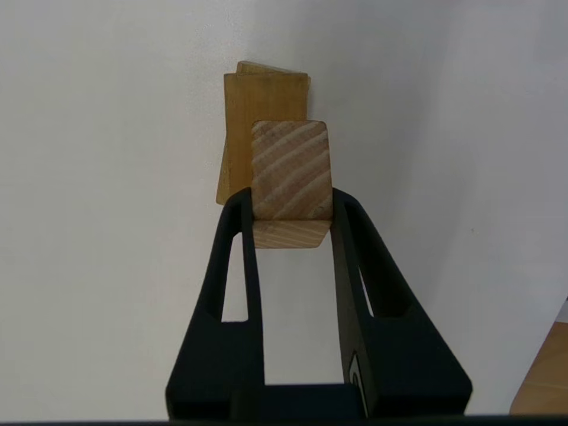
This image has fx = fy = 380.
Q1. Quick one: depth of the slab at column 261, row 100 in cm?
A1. about 13.3 cm

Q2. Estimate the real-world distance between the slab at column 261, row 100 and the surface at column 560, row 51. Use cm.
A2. about 13.7 cm

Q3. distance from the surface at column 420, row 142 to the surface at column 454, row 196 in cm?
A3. about 3.4 cm

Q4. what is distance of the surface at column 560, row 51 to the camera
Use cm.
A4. about 17.1 cm

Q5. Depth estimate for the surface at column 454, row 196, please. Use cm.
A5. about 19.6 cm

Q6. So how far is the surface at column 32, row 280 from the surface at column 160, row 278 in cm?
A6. about 7.7 cm

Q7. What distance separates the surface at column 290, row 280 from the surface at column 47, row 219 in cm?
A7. about 13.7 cm

